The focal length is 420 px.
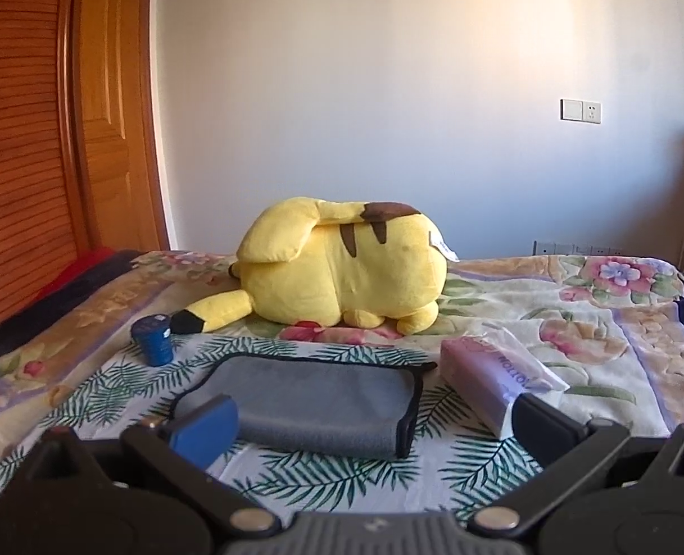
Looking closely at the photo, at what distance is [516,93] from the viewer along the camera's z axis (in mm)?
1407

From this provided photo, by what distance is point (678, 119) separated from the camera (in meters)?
1.198

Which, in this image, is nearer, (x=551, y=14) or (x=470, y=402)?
(x=470, y=402)

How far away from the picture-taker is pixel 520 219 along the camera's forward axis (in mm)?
1579

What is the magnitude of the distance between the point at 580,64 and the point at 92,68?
6.571 feet

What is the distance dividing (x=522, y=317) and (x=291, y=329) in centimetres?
43.6

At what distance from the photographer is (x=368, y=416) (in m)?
0.462

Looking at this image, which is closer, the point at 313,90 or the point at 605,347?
the point at 605,347

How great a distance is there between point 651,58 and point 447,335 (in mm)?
1518

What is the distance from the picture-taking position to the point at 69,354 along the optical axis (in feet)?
2.118

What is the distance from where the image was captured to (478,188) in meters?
1.585

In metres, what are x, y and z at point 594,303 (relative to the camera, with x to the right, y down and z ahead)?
(0.515, 0.047, 0.739)

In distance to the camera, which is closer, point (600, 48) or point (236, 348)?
point (236, 348)

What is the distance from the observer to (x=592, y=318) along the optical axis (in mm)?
680

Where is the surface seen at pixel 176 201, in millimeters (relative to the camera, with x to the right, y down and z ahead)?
(-854, -396, 2008)

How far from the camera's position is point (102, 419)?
48.1 cm

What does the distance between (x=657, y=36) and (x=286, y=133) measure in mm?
1655

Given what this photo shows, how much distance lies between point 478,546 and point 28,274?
1.068 m

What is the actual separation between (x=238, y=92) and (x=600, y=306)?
5.464ft

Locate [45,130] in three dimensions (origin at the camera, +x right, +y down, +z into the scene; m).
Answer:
(-0.740, -0.372, 0.791)

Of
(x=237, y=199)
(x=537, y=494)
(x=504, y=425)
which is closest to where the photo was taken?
(x=537, y=494)

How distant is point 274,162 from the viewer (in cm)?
179.0

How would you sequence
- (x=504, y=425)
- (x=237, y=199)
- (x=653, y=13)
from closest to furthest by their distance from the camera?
(x=504, y=425) < (x=653, y=13) < (x=237, y=199)
